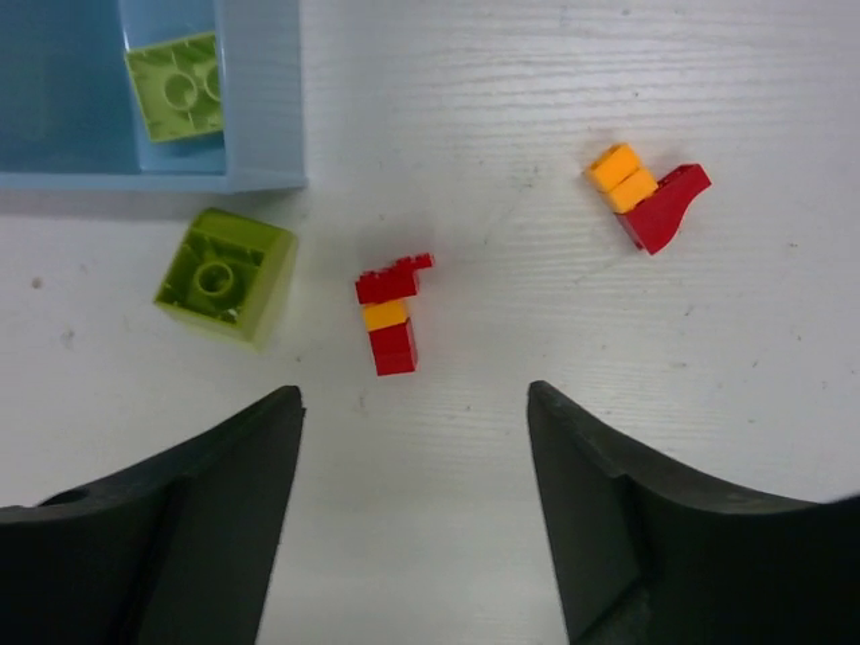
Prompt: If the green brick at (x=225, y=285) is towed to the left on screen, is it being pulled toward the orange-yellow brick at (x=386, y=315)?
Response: no

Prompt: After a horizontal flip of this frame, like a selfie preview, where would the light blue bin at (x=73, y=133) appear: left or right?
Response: right

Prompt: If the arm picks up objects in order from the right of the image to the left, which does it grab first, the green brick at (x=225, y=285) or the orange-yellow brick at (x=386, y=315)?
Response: the orange-yellow brick

